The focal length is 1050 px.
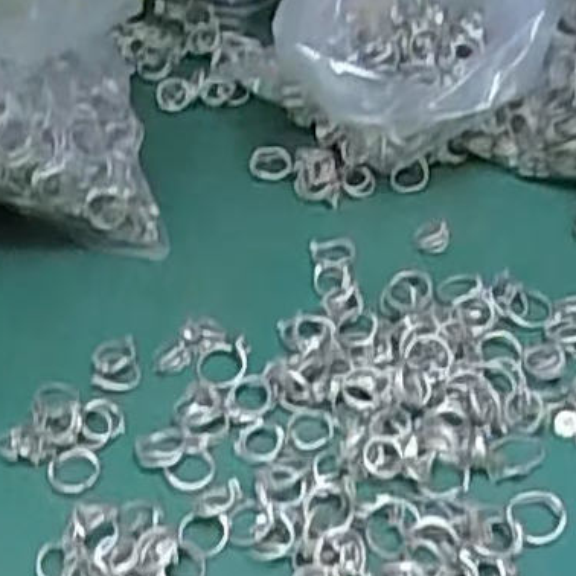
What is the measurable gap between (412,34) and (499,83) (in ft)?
0.234

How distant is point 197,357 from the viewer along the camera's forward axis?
0.484m

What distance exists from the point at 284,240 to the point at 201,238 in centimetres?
4.3

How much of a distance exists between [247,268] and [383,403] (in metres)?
0.141

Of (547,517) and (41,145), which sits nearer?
(547,517)

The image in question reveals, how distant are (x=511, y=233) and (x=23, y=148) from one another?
248 mm

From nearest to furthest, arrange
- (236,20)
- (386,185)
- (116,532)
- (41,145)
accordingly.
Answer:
1. (116,532)
2. (41,145)
3. (386,185)
4. (236,20)

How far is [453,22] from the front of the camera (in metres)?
0.595

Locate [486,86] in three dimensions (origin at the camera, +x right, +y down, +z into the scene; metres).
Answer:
(0.101, -0.102, 0.553)

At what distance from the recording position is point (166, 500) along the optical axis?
422 mm

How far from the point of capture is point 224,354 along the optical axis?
0.485m

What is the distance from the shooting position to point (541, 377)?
1.534ft

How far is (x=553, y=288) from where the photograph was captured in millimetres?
512

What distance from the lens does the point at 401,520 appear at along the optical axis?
0.406 meters

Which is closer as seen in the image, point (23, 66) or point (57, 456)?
point (57, 456)

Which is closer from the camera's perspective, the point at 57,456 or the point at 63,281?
the point at 57,456

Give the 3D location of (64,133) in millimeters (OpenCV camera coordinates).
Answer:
(-109, -75, 516)

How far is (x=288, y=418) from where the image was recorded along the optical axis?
1.494 feet

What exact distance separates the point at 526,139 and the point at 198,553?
30.2 cm

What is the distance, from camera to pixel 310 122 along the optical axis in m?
0.617

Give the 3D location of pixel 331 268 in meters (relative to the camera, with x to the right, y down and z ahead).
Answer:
(0.021, -0.009, 0.524)

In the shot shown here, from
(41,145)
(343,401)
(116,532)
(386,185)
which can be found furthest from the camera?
(386,185)

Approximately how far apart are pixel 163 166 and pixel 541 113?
19.9 centimetres
